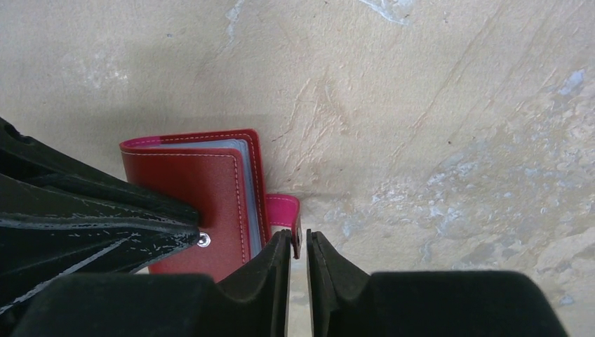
| straight-line distance pixel (238, 182) to pixel (76, 261) (inches) | 3 |
| straight-line distance pixel (497, 208) to pixel (130, 29) (inches) | 9 |
| straight-line distance pixel (337, 94) to pixel (76, 250) (inches) | 6 |
